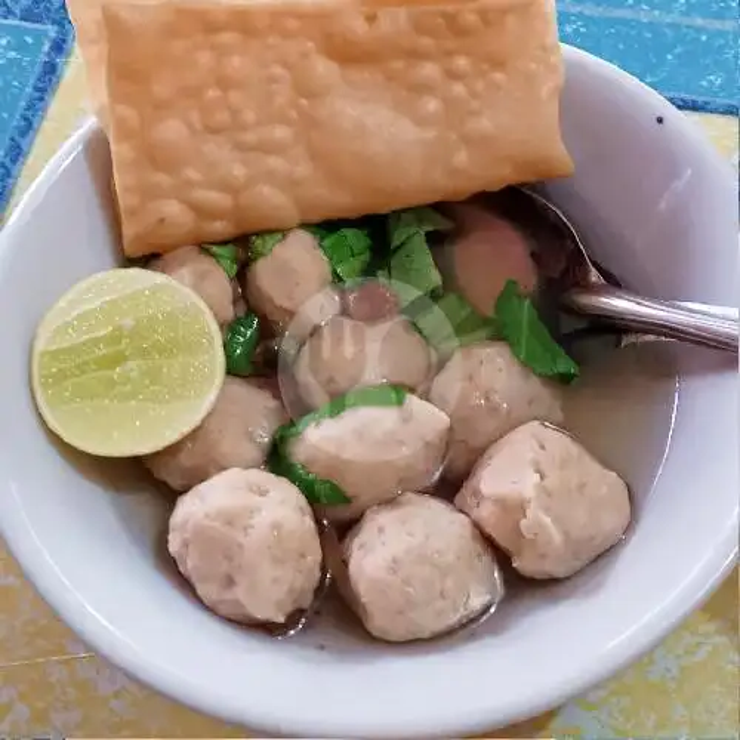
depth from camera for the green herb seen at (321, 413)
33.6 cm
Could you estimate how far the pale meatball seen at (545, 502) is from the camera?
31.7 cm
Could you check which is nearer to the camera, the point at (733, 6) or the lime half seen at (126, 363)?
The lime half seen at (126, 363)
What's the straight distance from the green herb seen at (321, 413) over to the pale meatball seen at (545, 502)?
5.4 cm
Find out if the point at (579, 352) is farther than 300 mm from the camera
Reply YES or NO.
YES
